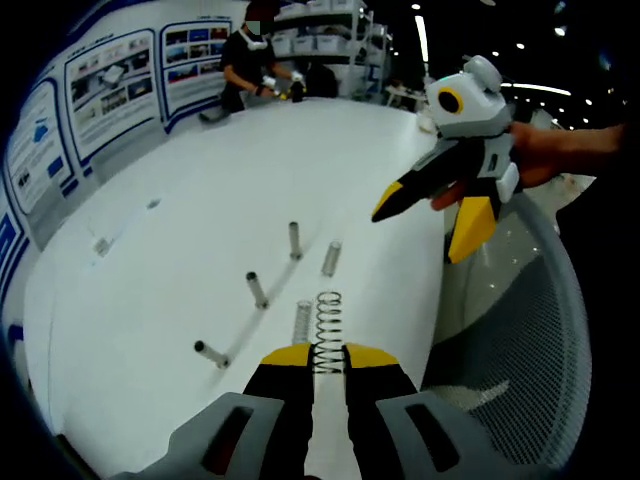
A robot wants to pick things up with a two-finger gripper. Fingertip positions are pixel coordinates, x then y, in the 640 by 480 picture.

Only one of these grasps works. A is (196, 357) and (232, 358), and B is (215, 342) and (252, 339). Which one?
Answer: A

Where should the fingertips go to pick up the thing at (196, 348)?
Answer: [[205, 369], [221, 341]]

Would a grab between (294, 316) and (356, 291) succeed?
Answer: Yes

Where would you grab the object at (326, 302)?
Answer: [[295, 312], [360, 322]]

